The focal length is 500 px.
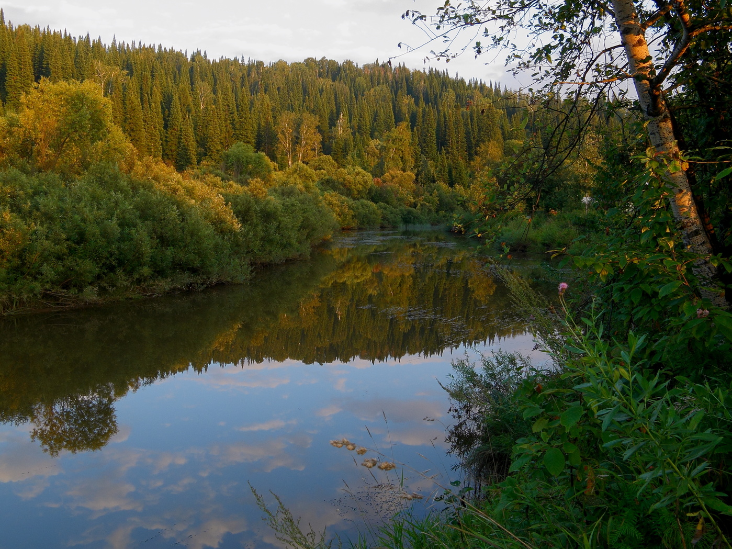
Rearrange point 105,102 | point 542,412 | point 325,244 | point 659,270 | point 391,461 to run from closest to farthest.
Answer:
point 542,412 → point 659,270 → point 391,461 → point 105,102 → point 325,244

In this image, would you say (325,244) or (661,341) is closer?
(661,341)

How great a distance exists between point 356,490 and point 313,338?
6716mm

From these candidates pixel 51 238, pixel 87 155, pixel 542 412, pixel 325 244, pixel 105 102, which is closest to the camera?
pixel 542 412

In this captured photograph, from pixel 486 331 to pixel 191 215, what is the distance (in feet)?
34.4

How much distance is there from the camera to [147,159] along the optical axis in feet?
70.9

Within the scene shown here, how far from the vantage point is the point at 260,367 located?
9.72 metres

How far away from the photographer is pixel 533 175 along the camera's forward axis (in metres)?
4.28

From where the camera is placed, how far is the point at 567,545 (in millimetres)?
2156

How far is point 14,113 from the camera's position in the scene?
24587 mm

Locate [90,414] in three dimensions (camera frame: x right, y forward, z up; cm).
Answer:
(-410, 743, -209)

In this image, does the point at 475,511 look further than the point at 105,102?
No

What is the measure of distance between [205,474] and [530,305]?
4.10 m

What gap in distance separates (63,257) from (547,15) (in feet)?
41.8

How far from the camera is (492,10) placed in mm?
4050

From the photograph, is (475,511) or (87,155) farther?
(87,155)

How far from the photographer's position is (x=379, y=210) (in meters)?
54.7

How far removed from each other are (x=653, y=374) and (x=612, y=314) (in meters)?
0.83

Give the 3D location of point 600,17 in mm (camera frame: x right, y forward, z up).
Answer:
(1906, 4058, 2093)

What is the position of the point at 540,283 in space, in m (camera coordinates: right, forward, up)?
(5.89, 16.81, -0.32)

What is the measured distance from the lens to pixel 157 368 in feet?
31.7

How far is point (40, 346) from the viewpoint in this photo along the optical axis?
34.2 feet

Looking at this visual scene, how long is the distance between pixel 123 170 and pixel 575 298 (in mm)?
19186
